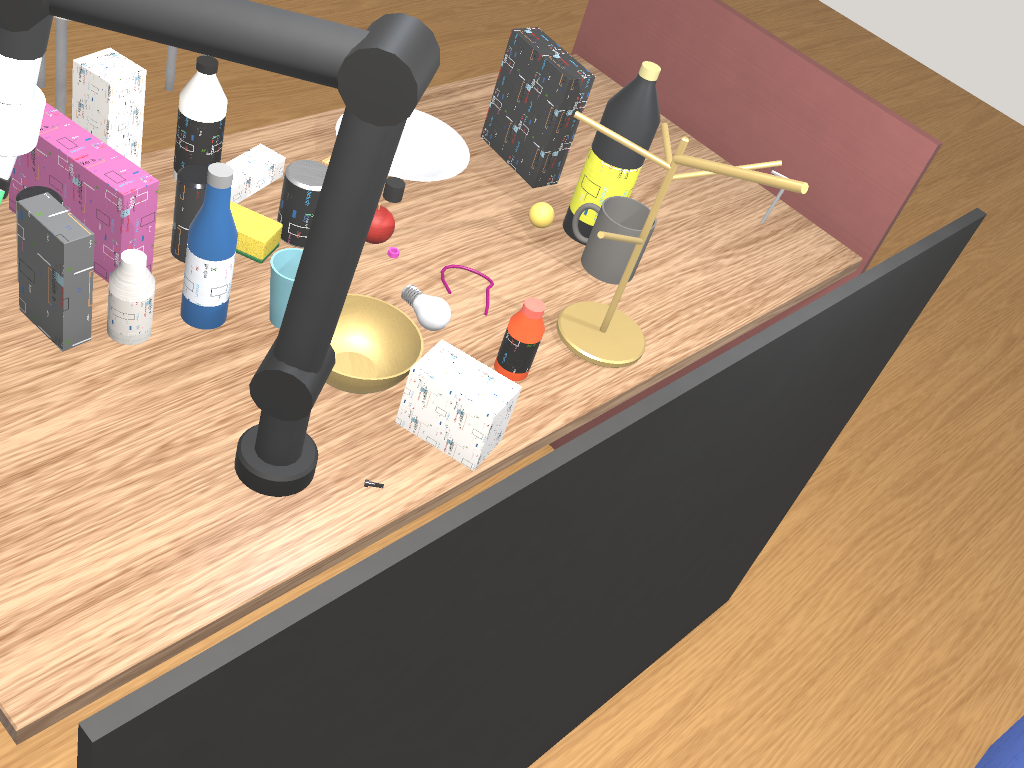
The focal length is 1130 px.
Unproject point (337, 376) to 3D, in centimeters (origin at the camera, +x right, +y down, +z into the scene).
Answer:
(-21.7, -0.9, 140.7)

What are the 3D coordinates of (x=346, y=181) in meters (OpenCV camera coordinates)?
(-0.153, -0.187, 1.043)

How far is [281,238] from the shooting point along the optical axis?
1.660 metres

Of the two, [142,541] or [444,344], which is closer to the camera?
[142,541]

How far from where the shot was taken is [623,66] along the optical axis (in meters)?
2.319

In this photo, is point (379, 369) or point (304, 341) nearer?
point (304, 341)

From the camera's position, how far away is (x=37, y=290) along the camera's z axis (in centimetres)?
136.8

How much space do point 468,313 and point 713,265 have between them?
1.653 feet

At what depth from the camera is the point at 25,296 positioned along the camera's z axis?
4.576 ft

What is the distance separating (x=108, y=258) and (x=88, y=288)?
0.130 m

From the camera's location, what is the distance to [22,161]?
1.482 meters

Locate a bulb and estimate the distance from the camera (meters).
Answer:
[427,308], 1.577 meters

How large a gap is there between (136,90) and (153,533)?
2.167 ft

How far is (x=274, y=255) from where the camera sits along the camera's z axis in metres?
1.483

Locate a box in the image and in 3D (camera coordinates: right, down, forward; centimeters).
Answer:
(536, 106), at (4.1, -46.6, 189.7)

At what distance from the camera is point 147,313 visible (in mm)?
1411

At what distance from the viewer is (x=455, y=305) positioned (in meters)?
1.666

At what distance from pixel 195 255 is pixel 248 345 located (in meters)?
0.143

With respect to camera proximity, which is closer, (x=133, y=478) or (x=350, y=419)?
(x=133, y=478)
